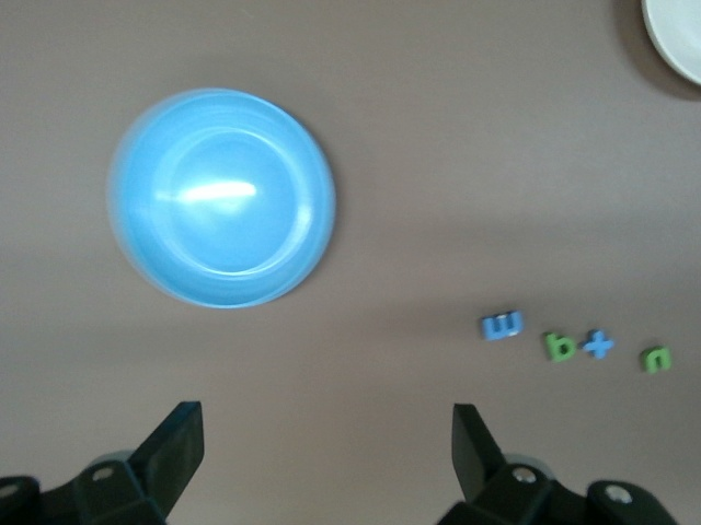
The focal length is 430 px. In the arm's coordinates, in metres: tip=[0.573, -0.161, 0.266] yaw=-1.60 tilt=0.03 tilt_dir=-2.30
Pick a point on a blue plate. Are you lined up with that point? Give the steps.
Blue plate: pixel (222, 201)
Going straight down, the gripper lands at: (337, 299)
Error right in the image: about -0.107 m
Error up in the image: about 0.100 m
Image right, in the arm's axes = (cos(yaw), sin(yaw)) = (cos(-1.60), sin(-1.60)) = (-0.029, -1.000)
Image up, in the arm's axes = (-sin(yaw), cos(yaw)) = (1.000, -0.029)
Move = error right * image right + error up * image up = -0.107 * (-0.029, -1.000) + 0.100 * (1.000, -0.029) = (0.103, 0.104) m
New position = tip + move = (0.573, -0.161) + (0.103, 0.104) = (0.676, -0.057) m
Distance to move = sqrt(0.103^2 + 0.104^2) = 0.146 m
Lined up (within 0.02 m)? 0.146 >= 0.02, so no
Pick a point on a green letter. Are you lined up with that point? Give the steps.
Green letter: pixel (561, 347)
Going straight down, the gripper lands at: (337, 299)
Error right in the image: about 0.237 m
Error up in the image: about -0.059 m
Image right, in the arm's axes = (cos(yaw), sin(yaw)) = (cos(-1.60), sin(-1.60)) = (-0.029, -1.000)
Image up, in the arm's axes = (-sin(yaw), cos(yaw)) = (1.000, -0.029)
Move = error right * image right + error up * image up = 0.237 * (-0.029, -1.000) + (-0.059) * (1.000, -0.029) = (-0.066, -0.235) m
New position = tip + move = (0.573, -0.161) + (-0.066, -0.235) = (0.507, -0.396) m
Distance to move = sqrt((-0.066)^2 + (-0.235)^2) = 0.244 m
Lined up (within 0.02 m)? 0.244 >= 0.02, so no
